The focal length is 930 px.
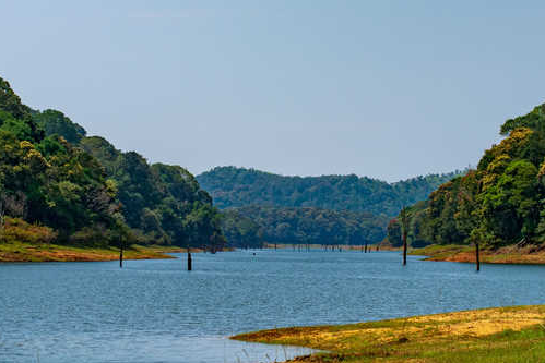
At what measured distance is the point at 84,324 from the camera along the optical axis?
187ft

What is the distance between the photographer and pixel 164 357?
135ft

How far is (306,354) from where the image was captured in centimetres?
3992

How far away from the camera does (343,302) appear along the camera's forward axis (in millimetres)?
76712

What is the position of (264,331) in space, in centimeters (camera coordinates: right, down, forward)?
(-42, 793, 4905)

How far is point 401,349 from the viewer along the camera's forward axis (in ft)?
128

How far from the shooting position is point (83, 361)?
39.9 meters

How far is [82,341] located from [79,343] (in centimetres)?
97

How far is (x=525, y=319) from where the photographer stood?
44.0m

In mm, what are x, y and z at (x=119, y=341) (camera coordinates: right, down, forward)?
(-7792, 8197, 47403)

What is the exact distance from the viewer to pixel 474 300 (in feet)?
244

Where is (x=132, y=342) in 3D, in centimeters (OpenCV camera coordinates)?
(-706, 817, 4695)

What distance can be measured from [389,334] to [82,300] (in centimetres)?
4052

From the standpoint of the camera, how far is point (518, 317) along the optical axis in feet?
148
